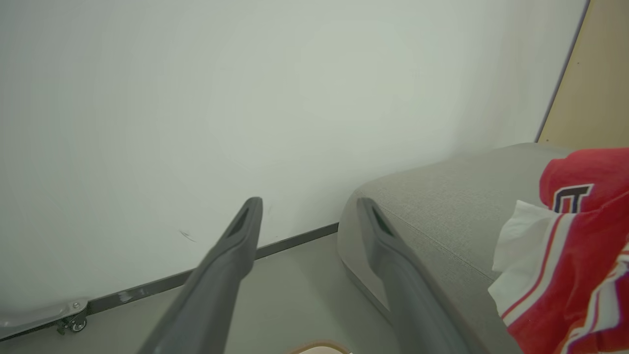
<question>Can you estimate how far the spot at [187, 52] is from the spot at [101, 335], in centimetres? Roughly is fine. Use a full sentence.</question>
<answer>The direct distance between the spot at [101, 335] and the spot at [187, 52] works out to 79 cm.</answer>
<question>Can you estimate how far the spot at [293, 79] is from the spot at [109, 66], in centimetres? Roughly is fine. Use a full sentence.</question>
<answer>The direct distance between the spot at [109, 66] and the spot at [293, 79] works out to 44 cm.</answer>
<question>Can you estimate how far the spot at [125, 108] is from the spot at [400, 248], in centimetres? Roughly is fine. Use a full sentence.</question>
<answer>The direct distance between the spot at [400, 248] and the spot at [125, 108] works out to 71 cm.</answer>
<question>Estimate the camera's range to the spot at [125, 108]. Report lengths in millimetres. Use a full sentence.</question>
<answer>Along the camera's viewing axis, the spot at [125, 108] is 552 mm out.</answer>
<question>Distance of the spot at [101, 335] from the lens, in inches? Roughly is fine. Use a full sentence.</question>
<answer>The estimated depth of the spot at [101, 335] from the camera is 24 in.</answer>
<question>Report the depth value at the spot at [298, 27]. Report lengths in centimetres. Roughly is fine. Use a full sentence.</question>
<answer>The camera is separated from the spot at [298, 27] by 65 cm.</answer>
